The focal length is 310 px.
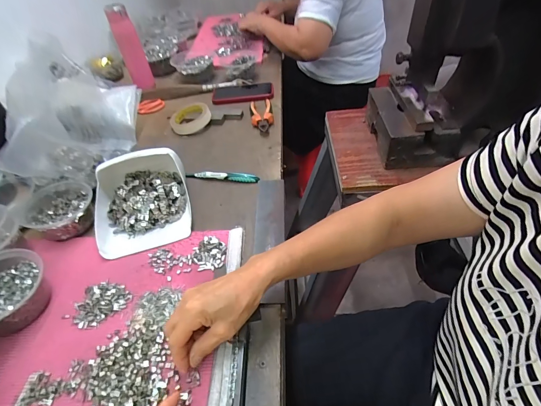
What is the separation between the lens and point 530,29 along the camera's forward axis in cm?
48.8

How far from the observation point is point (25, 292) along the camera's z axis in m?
0.400

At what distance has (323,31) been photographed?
3.171ft

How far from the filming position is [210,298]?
1.078 feet

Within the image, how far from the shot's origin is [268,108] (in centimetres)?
76.5

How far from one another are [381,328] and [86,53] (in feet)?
4.052

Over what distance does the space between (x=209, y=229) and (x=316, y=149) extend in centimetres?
89.7

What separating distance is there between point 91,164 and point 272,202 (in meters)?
0.348

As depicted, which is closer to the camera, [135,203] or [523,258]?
[523,258]

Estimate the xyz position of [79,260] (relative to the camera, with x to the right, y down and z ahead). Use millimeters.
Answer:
(-298, 90, 481)

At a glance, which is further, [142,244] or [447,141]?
[447,141]

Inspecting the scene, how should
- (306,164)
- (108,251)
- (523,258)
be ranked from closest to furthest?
(523,258), (108,251), (306,164)

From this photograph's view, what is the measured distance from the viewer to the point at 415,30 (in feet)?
1.808

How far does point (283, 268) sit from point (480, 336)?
0.201 metres

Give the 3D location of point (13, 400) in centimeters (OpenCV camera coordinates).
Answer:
(-29.4, 22.6, 35.1)

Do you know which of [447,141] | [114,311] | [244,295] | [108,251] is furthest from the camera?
[447,141]

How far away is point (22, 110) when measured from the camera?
25.56 inches

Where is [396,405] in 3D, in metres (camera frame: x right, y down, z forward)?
(0.185, 0.295, 0.449)

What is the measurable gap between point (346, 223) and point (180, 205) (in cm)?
29.8

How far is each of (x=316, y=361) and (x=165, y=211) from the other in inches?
13.73

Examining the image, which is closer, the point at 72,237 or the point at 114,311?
the point at 114,311

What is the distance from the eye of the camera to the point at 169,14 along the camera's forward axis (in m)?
1.414

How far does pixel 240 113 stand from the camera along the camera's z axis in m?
0.776
